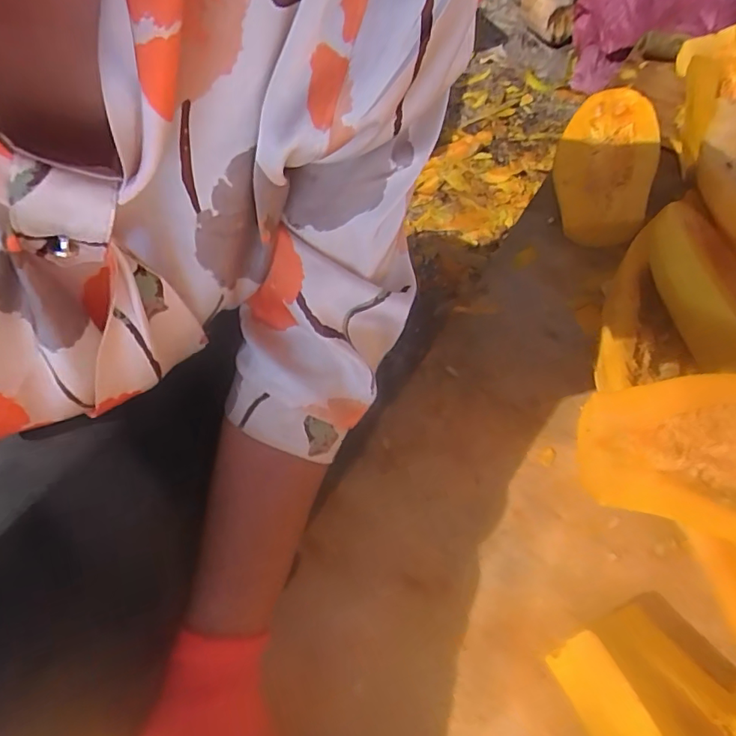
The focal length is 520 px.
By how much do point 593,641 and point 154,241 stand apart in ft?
1.011

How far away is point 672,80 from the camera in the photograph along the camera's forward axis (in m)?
0.693

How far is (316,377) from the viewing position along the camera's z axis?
0.296 m

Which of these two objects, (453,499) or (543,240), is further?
(543,240)

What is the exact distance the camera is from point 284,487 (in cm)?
29.7

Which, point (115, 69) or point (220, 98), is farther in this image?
point (220, 98)

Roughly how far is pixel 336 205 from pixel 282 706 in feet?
0.992

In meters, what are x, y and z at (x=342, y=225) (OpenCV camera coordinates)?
(-0.013, -0.070, 0.257)

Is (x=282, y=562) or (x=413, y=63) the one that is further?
(x=282, y=562)

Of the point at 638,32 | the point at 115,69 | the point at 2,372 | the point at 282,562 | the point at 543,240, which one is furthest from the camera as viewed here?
the point at 638,32

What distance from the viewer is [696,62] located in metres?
0.582

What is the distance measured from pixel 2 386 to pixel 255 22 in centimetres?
18.8

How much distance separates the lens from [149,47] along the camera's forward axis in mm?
163

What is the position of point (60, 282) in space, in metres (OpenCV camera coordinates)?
(-0.133, -0.037, 0.224)

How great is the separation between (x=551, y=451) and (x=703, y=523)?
0.144m

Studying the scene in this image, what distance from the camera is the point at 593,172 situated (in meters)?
0.552

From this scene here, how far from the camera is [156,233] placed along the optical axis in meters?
0.238

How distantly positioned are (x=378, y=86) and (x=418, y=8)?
27 mm

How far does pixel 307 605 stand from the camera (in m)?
0.359

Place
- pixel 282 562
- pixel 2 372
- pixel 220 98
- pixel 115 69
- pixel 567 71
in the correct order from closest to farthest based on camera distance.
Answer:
1. pixel 115 69
2. pixel 220 98
3. pixel 2 372
4. pixel 282 562
5. pixel 567 71

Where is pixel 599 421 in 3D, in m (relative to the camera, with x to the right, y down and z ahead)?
(0.140, 0.032, 0.313)

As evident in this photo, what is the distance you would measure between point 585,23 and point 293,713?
1.353m

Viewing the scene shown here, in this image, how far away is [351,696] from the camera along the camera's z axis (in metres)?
0.335
